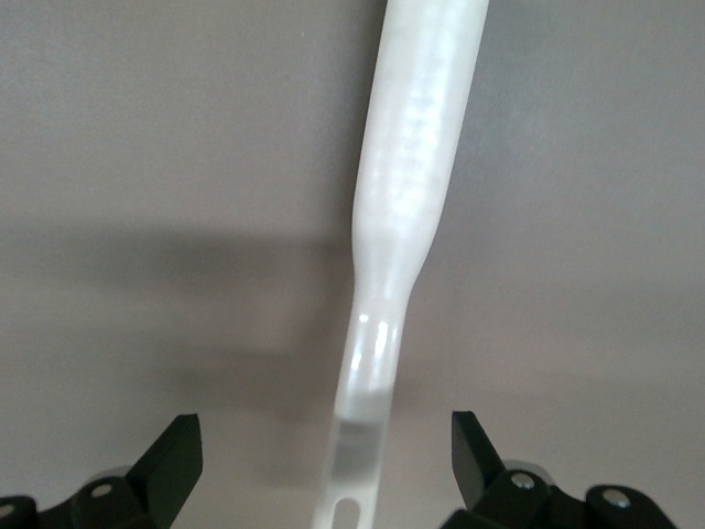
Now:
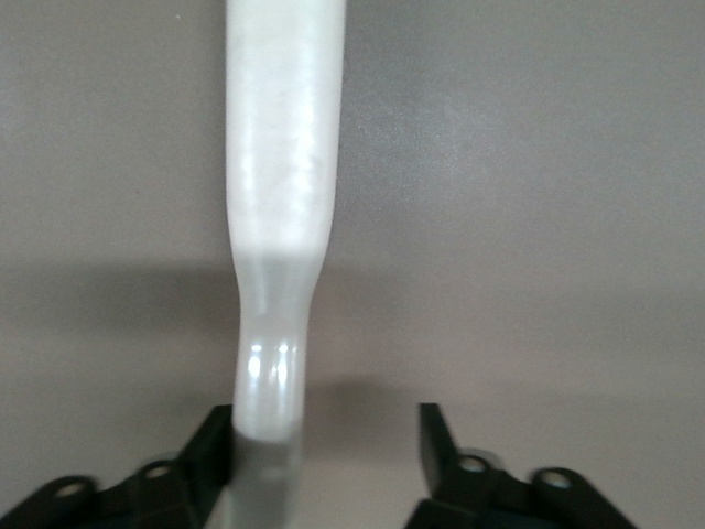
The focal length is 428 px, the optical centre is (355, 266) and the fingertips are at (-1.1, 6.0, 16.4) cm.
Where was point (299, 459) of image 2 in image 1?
[386, 424]
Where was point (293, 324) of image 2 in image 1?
[398, 308]
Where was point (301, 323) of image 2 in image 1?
[403, 307]
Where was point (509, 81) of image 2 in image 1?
[584, 104]
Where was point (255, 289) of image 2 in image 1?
[369, 273]
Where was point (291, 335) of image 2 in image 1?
[395, 317]
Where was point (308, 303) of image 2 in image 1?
[410, 289]
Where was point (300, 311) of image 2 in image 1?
[404, 296]
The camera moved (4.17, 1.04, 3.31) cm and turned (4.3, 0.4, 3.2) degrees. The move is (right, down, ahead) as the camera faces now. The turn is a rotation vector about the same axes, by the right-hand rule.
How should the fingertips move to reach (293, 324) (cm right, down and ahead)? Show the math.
Match in image 1: (398, 308)
Lens distortion: small
Corrected for the turn = (398, 308) rotated by (-4.3, -0.4, -3.2) degrees = (399, 338)
Disparity in x = 399 − 293 = 106 px
Pixels from centre = 399 − 355 = 44 px
Depth = (focal length × move right − pixels from centre × move ahead) ÷ disparity = (428 × 4.17 − 44 × 3.31) ÷ 106 = (1784.76 − 145.64) ÷ 106 = 1639.12 ÷ 106 = 15.5 cm
Right of the camera = (x − centre x) × depth ÷ focal length = (293 − 355) × 15.5 ÷ 428 = -2.2 cm
Down from the camera = (y − centre y) × depth ÷ focal length = (324 − 266) × 15.5 ÷ 428 = 2.1 cm
Offset = (right, down, depth) − fingertips = (-2.2, 2.1, 15.5) − (-1.1, 6.0, 16.4) = (-1.1, -3.9, -0.9) cm
Between the fingers? no
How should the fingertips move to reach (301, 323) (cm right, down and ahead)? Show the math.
Match in image 1: (403, 307)
Lens distortion: small
Corrected for the turn = (403, 307) rotated by (-4.3, -0.4, -3.2) degrees = (404, 337)
Disparity in x = 404 − 301 = 103 px
Pixels from centre = 404 − 355 = 49 px
Depth = (focal length × move right − pixels from centre × move ahead) ÷ disparity = (428 × 4.17 − 49 × 3.31) ÷ 103 = (1784.76 − 162.19) ÷ 103 = 1622.57 ÷ 103 = 15.8 cm
Right of the camera = (x − centre x) × depth ÷ focal length = (301 − 355) × 15.8 ÷ 428 = -2.0 cm
Down from the camera = (y − centre y) × depth ÷ focal length = (323 − 266) × 15.8 ÷ 428 = 2.1 cm
Offset = (right, down, depth) − fingertips = (-2.0, 2.1, 15.8) − (-1.1, 6.0, 16.4) = (-0.9, -3.9, -0.6) cm
Between the fingers? no
